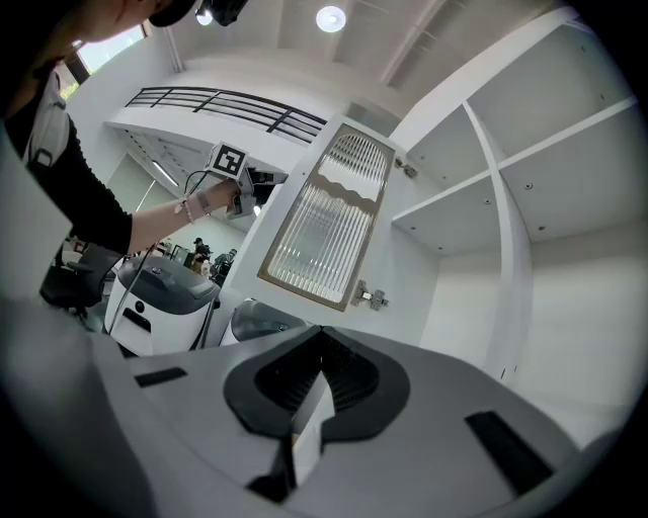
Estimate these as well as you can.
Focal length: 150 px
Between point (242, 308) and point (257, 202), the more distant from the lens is point (242, 308).
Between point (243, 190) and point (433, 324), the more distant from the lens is point (433, 324).
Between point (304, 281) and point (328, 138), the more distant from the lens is point (328, 138).
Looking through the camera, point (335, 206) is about thirty-seven centimetres away.
